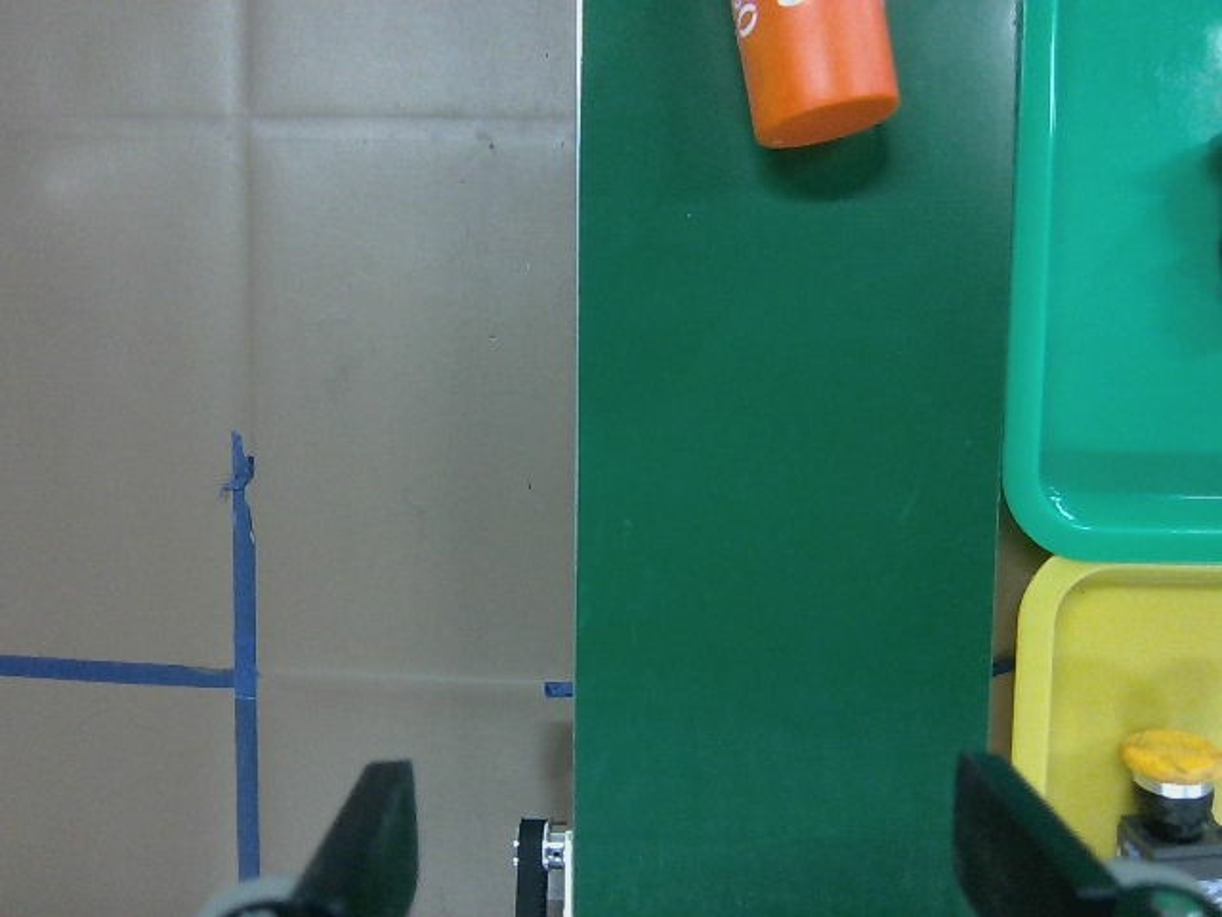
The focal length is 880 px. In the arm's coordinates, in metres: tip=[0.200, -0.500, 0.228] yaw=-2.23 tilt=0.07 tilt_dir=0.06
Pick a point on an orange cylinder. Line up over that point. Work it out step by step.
Orange cylinder: pixel (816, 56)
Where the gripper would land: (670, 604)
Gap right in the picture: about 0.047 m
Gap up in the picture: about 0.177 m
Picture right, in the arm's axes = (cos(yaw), sin(yaw)) = (cos(-2.23), sin(-2.23)) = (-0.612, -0.790)
Picture up, in the arm's axes = (-sin(yaw), cos(yaw)) = (0.790, -0.612)
Move = gap right * picture right + gap up * picture up = 0.047 * (-0.612, -0.790) + 0.177 * (0.790, -0.612) = (0.111, -0.145) m
Target = tip + move = (0.200, -0.500) + (0.111, -0.145) = (0.311, -0.645) m
Length of the move = sqrt(0.111^2 + (-0.145)^2) = 0.183 m
Already lined up (within 0.02 m)? 0.183 >= 0.02, so no
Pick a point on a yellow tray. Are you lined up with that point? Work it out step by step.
Yellow tray: pixel (1117, 639)
Where the gripper would land: (670, 604)
Gap right in the picture: about 0.192 m
Gap up in the picture: about -0.031 m
Picture right, in the arm's axes = (cos(yaw), sin(yaw)) = (cos(-2.23), sin(-2.23)) = (-0.612, -0.790)
Picture up, in the arm's axes = (-sin(yaw), cos(yaw)) = (0.790, -0.612)
Move = gap right * picture right + gap up * picture up = 0.192 * (-0.612, -0.790) + (-0.031) * (0.790, -0.612) = (-0.142, -0.133) m
Target = tip + move = (0.200, -0.500) + (-0.142, -0.133) = (0.058, -0.633) m
Length of the move = sqrt((-0.142)^2 + (-0.133)^2) = 0.195 m
Lined up (within 0.02 m)? 0.195 >= 0.02, so no
